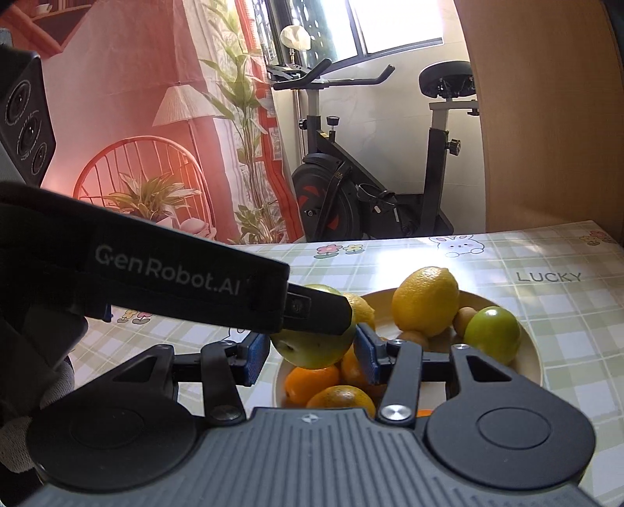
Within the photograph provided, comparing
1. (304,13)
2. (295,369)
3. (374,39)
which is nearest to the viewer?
(295,369)

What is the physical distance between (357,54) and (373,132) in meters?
0.454

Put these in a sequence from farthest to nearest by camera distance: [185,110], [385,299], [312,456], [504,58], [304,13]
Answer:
[304,13] → [185,110] → [504,58] → [385,299] → [312,456]

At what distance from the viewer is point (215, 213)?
0.861 metres

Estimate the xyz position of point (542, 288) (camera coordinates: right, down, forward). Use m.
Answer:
(0.247, 0.033, 0.236)

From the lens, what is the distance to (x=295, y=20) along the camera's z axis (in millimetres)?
1348

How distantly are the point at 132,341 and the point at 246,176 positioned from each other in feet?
2.604

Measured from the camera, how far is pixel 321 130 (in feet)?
3.800

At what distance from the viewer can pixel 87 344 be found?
324mm

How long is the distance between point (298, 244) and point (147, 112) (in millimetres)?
586

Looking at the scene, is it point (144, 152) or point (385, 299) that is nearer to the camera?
point (385, 299)

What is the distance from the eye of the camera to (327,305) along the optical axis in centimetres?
10.4

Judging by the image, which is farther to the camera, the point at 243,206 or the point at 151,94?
the point at 243,206

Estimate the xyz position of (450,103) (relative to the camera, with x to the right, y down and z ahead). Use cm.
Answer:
(41.7, -45.9, 70.3)

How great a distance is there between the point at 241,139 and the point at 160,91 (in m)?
0.360

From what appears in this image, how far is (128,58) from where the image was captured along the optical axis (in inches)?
21.83

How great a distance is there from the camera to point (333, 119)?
41.67 inches

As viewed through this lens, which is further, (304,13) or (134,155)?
(304,13)

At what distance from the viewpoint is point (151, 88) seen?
630mm

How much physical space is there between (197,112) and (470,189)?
109.7 centimetres

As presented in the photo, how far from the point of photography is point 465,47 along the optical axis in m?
0.757

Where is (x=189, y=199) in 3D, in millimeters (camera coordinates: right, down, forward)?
(-343, -166, 771)

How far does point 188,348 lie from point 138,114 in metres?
0.674
